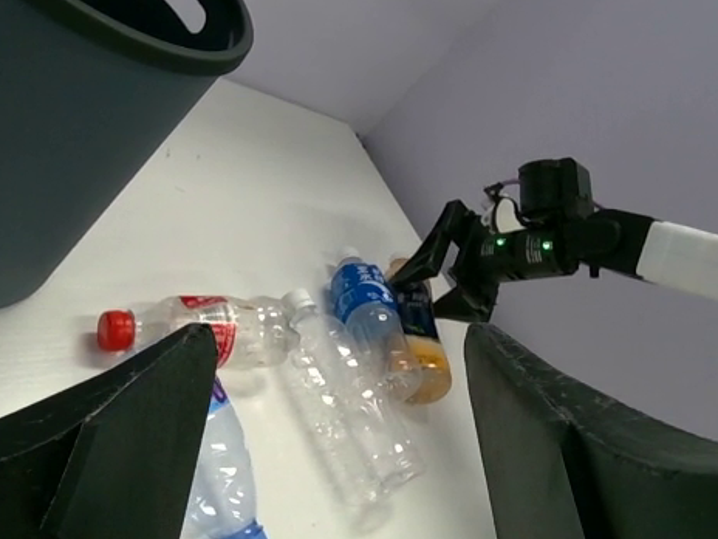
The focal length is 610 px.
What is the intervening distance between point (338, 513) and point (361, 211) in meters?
0.490

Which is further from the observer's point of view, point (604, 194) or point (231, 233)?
point (604, 194)

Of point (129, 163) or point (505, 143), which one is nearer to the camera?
point (129, 163)

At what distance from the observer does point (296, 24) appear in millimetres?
842

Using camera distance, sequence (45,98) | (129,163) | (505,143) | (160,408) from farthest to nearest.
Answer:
(505,143), (129,163), (45,98), (160,408)

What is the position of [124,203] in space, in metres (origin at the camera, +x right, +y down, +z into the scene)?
(-0.219, -0.061, 0.563)

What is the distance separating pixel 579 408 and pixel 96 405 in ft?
0.239

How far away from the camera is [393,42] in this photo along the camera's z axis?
0.956m

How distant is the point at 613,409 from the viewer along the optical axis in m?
0.090

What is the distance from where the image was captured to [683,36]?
799mm

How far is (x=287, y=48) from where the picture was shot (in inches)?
34.35

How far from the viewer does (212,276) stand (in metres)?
0.585

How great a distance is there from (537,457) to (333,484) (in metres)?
0.466

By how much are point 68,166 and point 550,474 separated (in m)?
0.300

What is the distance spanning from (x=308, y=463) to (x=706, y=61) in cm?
71.2

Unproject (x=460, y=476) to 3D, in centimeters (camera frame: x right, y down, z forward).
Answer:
(11.0, 22.4, 65.7)

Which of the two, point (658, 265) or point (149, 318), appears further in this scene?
point (658, 265)

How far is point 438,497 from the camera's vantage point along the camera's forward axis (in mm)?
609

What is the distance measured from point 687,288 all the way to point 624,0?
520 millimetres

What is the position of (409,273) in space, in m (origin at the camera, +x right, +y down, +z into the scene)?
(0.058, 0.004, 0.697)

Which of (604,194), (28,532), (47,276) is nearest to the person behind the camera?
(28,532)

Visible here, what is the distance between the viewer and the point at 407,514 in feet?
1.850

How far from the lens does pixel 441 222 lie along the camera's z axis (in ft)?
2.320
